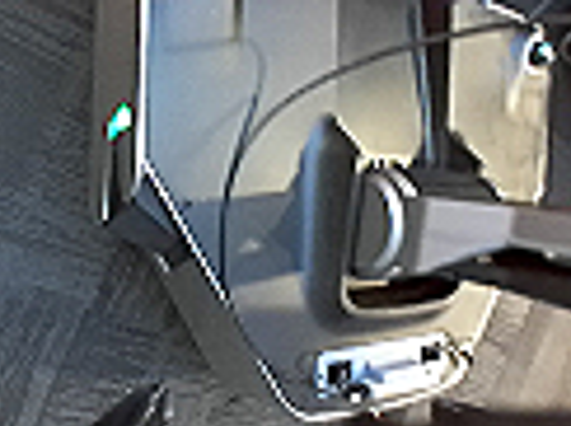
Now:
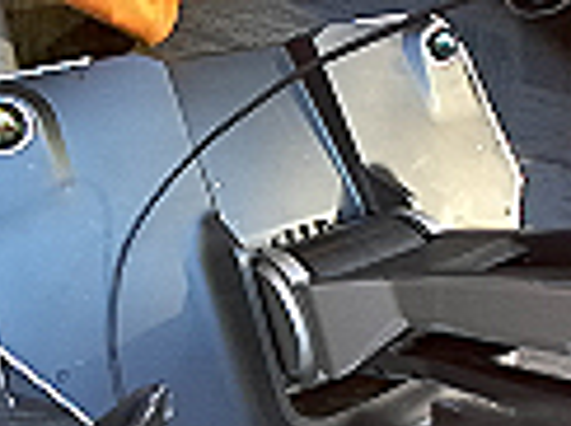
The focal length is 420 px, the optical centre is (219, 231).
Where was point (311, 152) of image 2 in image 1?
[408, 104]
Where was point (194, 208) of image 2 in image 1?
[322, 108]
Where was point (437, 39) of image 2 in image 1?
[540, 49]
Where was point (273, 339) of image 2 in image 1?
[356, 237]
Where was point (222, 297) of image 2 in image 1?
[322, 190]
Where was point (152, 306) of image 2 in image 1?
[267, 177]
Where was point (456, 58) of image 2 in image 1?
[545, 72]
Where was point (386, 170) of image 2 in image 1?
[463, 140]
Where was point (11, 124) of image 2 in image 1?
out of view
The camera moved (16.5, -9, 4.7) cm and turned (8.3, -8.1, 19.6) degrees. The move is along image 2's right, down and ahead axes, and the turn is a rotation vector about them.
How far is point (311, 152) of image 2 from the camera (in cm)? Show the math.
Match in image 1: (408, 104)
Lens distortion: small
Corrected for the turn = (408, 104) rotated by (-8.3, 8.1, -19.6) degrees = (427, 94)
Disparity in x = 427 - 311 = 116 px
Pixels from centre = 427 - 219 = 208 px
Depth = (focal length * move right - pixels from centre * move ahead) / disparity = (420 * 16.5 - 208 * 4.7) / 116 = (6930 - 977.6) / 116 = 5952.4 / 116 = 51.3 cm
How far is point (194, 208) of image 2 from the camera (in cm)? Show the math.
Match in image 1: (322, 108)
Lens distortion: small
Corrected for the turn = (322, 108) rotated by (-8.3, 8.1, -19.6) degrees = (343, 130)
Disparity in x = 343 - 194 = 149 px
Pixels from centre = 343 - 219 = 124 px
Depth = (focal length * move right - pixels from centre * move ahead) / disparity = (420 * 16.5 - 124 * 4.7) / 149 = (6930 - 582.8) / 149 = 6347.2 / 149 = 42.6 cm
